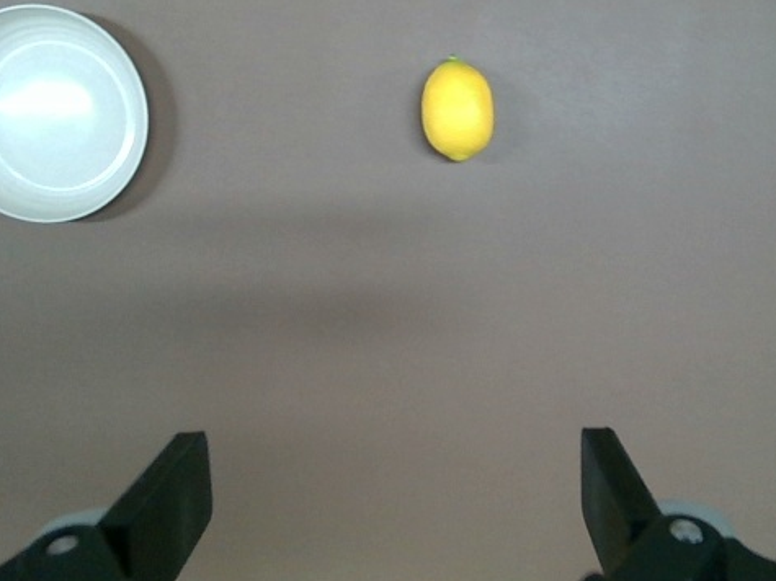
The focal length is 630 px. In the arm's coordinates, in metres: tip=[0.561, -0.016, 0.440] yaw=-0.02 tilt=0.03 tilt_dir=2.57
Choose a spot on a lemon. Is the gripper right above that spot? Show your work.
Lemon: pixel (458, 95)
Going straight down, the gripper lands at: (436, 225)
Gap right in the picture ≈ 0.021 m
Gap up in the picture ≈ 0.117 m
Picture right, in the arm's axes = (cos(yaw), sin(yaw)) = (cos(-0.02), sin(-0.02)) = (1.000, -0.020)
Picture up, in the arm's axes = (-sin(yaw), cos(yaw)) = (0.020, 1.000)
Move = gap right · picture right + gap up · picture up = 0.021 · (1.000, -0.020) + 0.117 · (0.020, 1.000) = (0.023, 0.117) m
Target = tip + move = (0.561, -0.016) + (0.023, 0.117) = (0.584, 0.101) m
Distance to move = √(0.023² + 0.117²) = 0.119 m
Lined up (within 0.02 m)? 0.119 ≥ 0.02, so no
